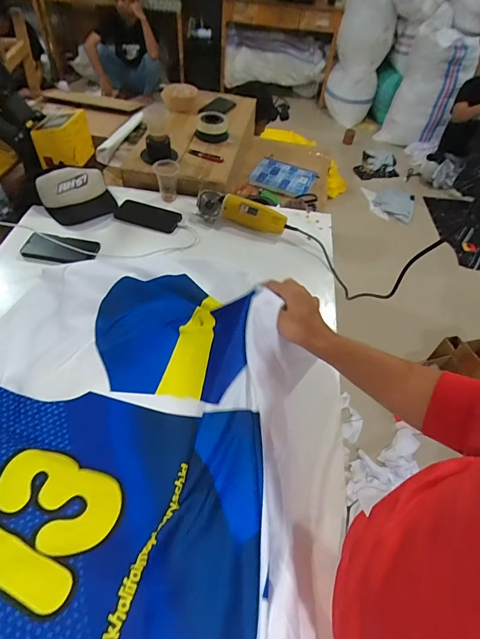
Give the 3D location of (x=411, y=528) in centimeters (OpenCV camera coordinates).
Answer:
(15.5, 18.9, 34.4)

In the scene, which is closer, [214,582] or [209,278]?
[214,582]

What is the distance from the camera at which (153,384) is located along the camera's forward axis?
700mm

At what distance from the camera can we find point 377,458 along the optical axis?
4.733 feet

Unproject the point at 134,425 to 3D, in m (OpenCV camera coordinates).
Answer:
(-0.182, 0.183, 0.658)

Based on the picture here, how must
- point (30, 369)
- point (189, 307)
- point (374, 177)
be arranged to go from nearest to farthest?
point (30, 369) → point (189, 307) → point (374, 177)

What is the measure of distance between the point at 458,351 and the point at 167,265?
1270mm

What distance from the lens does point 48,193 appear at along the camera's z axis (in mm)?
966

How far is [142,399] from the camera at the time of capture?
67.8cm

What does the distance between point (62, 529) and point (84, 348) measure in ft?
1.050

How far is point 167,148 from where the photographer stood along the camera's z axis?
3.669ft

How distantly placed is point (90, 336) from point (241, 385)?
33.3cm

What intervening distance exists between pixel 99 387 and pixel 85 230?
449 millimetres

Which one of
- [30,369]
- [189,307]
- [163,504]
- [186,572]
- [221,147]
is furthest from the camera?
[221,147]

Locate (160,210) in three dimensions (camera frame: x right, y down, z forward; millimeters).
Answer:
(-217, -298, 1041)

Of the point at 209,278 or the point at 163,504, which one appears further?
the point at 209,278

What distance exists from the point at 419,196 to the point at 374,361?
2377 millimetres

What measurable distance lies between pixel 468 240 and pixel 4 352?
7.672 ft

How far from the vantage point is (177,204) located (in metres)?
1.069

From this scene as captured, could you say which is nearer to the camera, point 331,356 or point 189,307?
point 331,356

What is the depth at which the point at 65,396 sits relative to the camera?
2.196 feet

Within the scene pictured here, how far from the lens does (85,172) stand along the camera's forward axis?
0.995m

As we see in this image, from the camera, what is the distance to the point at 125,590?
0.454 metres
